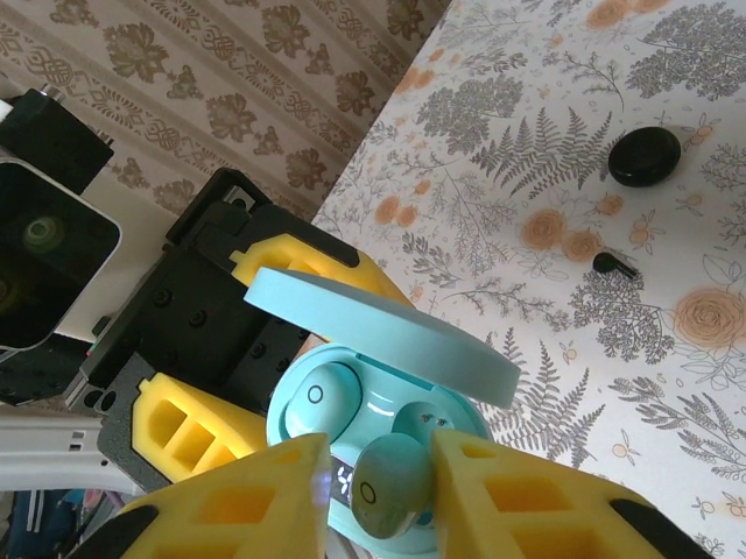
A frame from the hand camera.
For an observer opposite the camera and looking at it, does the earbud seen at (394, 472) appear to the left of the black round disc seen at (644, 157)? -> No
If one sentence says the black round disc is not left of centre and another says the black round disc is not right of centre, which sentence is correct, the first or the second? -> The first
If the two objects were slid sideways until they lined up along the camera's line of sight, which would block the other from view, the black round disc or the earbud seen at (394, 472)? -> The earbud
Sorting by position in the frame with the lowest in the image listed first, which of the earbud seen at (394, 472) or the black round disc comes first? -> The earbud
